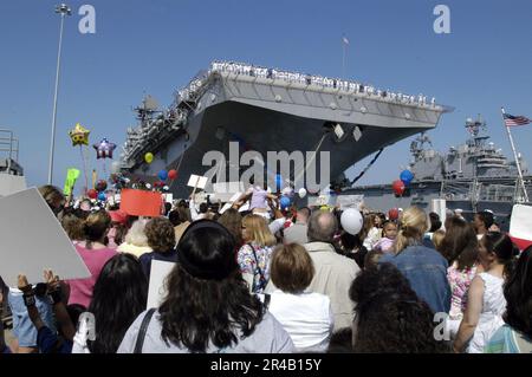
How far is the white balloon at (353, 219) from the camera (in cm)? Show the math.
Endpoints: (352, 207), (352, 235)
True size ≈ 28.4 cm
Size in the image = 235 - 207 = 28 px
Focal length ≈ 450 px
Depth = focal length · true size / size in the image = 450 · 28.4 / 28 = 456.4 cm
